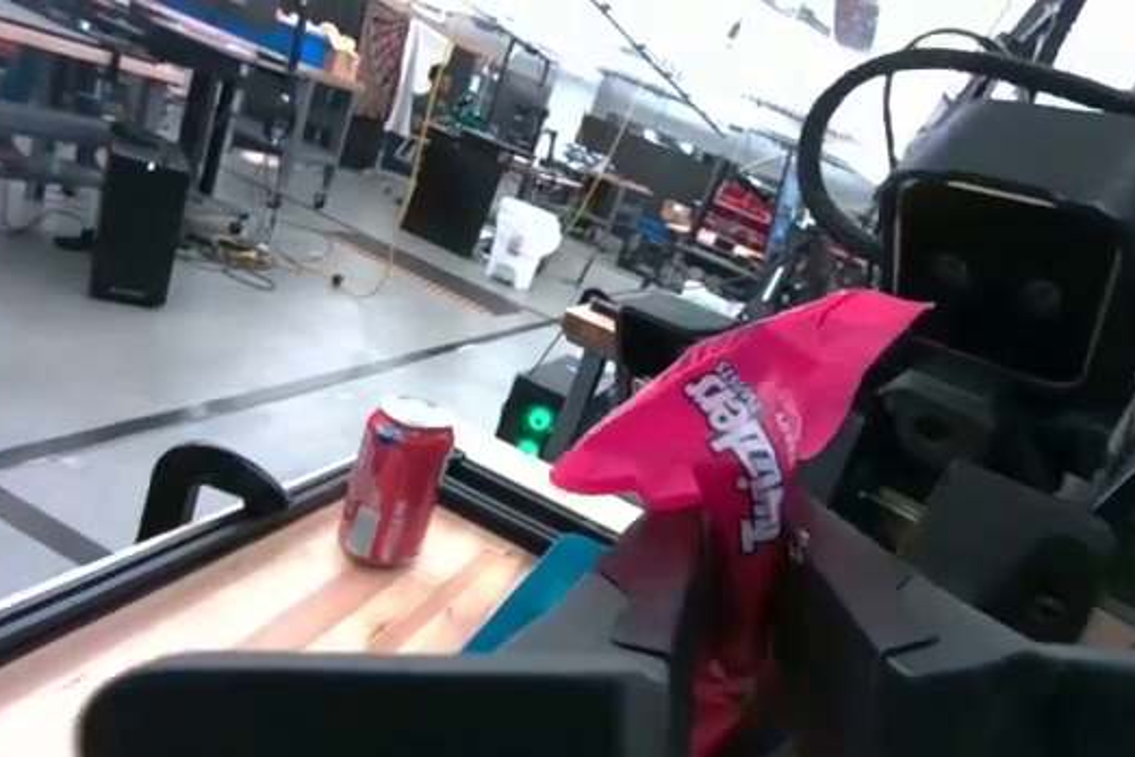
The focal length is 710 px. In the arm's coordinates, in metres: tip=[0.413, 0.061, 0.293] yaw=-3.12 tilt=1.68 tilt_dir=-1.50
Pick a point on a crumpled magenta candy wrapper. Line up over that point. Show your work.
Crumpled magenta candy wrapper: pixel (734, 469)
Going straight down, the gripper lands at: (740, 519)
Error right in the picture ≈ -0.007 m
Error up in the picture ≈ -0.021 m (measured parallel to the ground, though from here the point appears above the landing spot)
Picture right, in the arm's axes = (cos(yaw), sin(yaw)) = (cos(-3.12), sin(-3.12)) = (-1.000, -0.022)
Picture up, in the arm's axes = (-sin(yaw), cos(yaw)) = (0.022, -1.000)
Move = error right × picture right + error up × picture up = -0.007 × (-1.000, -0.022) + (-0.021) × (0.022, -1.000) = (0.007, 0.021) m
Goal = tip + move = (0.413, 0.061) + (0.007, 0.021) = (0.420, 0.082) m
Distance to move = √(0.007² + 0.021²) = 0.022 m
Lined up before the move (within 0.02 m)? 0.022 ≥ 0.02, so no
